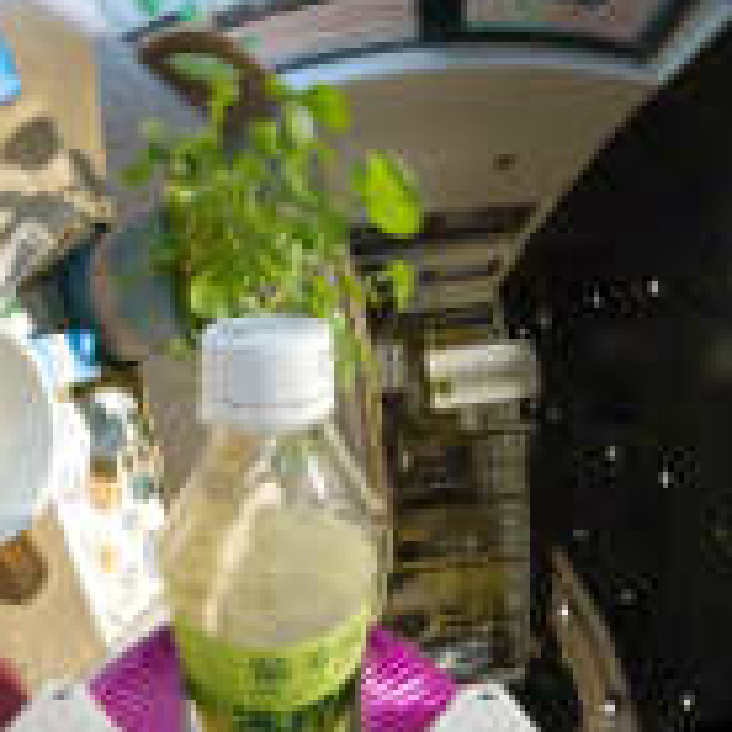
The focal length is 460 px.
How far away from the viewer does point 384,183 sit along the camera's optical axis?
277mm

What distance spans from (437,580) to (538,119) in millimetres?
5777

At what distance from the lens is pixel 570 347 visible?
175.82 inches

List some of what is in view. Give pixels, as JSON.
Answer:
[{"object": "capped water bottle", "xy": [273, 570]}]

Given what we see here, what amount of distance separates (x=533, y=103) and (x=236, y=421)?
7.258ft

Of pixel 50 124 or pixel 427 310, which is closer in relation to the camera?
pixel 50 124

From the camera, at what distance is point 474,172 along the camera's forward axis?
2587 millimetres

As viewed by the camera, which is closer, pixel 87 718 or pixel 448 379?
pixel 87 718

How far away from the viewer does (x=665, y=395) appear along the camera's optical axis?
2.855m

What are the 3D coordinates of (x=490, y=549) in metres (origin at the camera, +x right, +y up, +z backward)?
(1.814, -2.427, -5.919)

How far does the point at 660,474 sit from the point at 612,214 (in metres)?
1.921

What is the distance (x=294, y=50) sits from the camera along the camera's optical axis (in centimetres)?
137.9

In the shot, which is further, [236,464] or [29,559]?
[29,559]

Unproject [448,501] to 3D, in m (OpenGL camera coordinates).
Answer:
(1.144, -1.754, -5.970)

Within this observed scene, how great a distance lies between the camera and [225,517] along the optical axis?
0.084 m

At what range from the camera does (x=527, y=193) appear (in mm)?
3062

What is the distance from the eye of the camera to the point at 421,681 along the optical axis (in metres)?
0.094

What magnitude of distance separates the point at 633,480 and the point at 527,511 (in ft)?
8.715
